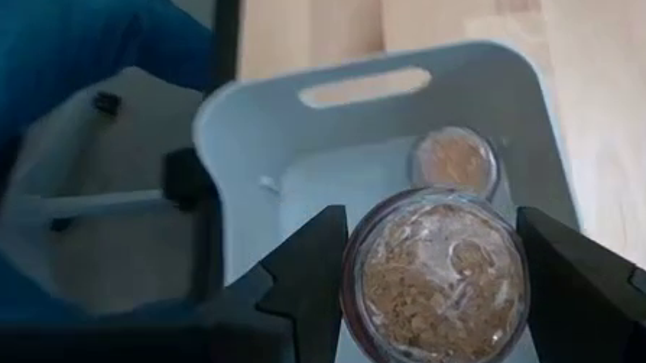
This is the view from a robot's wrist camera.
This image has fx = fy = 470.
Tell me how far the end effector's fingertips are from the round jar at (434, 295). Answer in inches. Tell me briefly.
1.0 inches from the fingertips.

